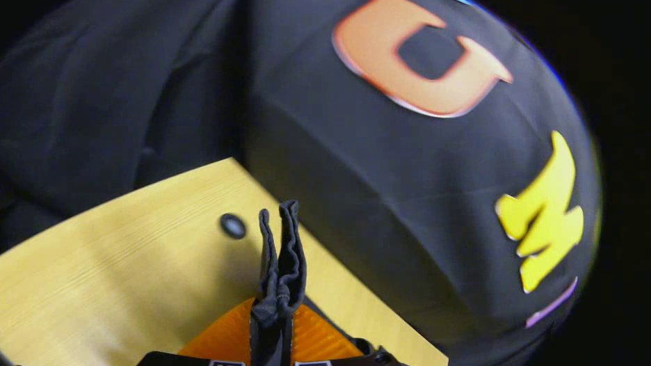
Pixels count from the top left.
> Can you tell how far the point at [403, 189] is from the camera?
28.3 cm.
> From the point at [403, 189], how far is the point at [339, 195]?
8.7 cm.
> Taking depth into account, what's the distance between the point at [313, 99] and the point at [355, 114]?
5.8 cm.
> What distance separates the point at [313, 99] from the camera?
27.4 cm.
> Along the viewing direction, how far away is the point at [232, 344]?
6.4 cm.
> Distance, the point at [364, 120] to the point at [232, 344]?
28.0 cm.
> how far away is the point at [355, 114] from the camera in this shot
27.1 cm.
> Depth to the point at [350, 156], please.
28.7 cm.
